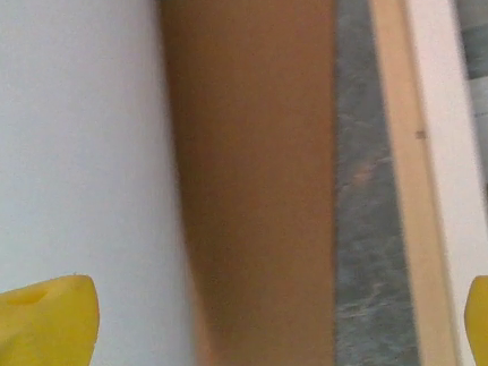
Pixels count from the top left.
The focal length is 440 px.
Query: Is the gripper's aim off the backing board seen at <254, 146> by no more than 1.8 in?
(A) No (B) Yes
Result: A
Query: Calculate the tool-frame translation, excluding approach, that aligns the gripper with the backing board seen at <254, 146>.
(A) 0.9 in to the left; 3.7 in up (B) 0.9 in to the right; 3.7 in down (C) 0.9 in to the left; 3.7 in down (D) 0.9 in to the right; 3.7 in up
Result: C
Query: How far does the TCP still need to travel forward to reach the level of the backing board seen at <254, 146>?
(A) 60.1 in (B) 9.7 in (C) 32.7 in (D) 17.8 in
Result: B
